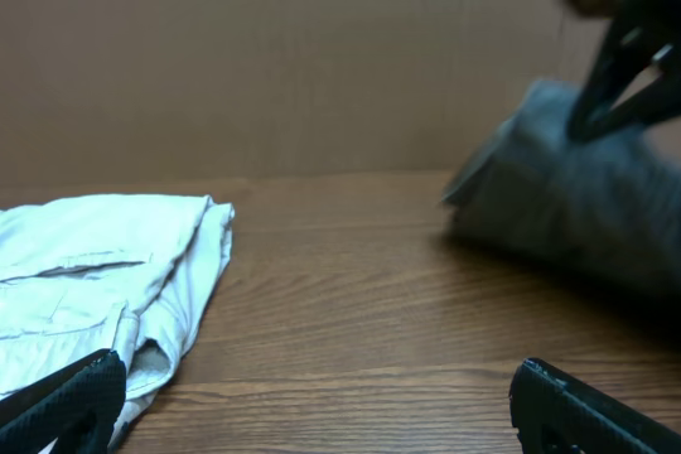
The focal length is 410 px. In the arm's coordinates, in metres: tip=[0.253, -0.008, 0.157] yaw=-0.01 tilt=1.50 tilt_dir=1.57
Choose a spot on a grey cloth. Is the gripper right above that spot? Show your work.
Grey cloth: pixel (593, 207)
Where the gripper would land: below the image
Error right in the image ≈ 0.203 m
Error up in the image ≈ 0.209 m
Image right, in the arm's axes = (cos(yaw), sin(yaw)) = (cos(-0.01), sin(-0.01)) = (1.000, -0.010)
Image up, in the arm's axes = (-sin(yaw), cos(yaw)) = (0.010, 1.000)
Move = error right * image right + error up * image up = 0.203 * (1.000, -0.010) + 0.209 * (0.010, 1.000) = (0.205, 0.207) m
Target = tip + move = (0.253, -0.008) + (0.205, 0.207) = (0.458, 0.199) m
Distance to move = sqrt(0.205^2 + 0.207^2) = 0.291 m
Lined up (within 0.02 m)? 0.291 >= 0.02, so no
